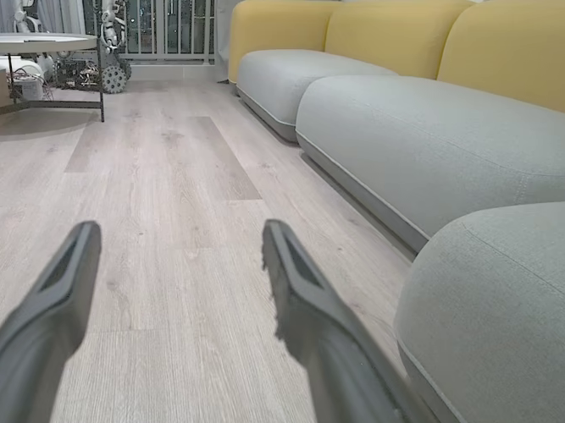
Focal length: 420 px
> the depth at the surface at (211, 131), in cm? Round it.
Estimated at 219 cm.
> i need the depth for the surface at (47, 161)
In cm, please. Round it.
Its depth is about 161 cm.
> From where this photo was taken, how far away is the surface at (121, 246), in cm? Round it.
I'd estimate 110 cm.
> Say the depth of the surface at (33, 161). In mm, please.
About 1597 mm.
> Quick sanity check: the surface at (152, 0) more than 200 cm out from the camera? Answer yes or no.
yes
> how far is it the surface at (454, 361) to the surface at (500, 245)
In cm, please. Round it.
Approximately 17 cm.
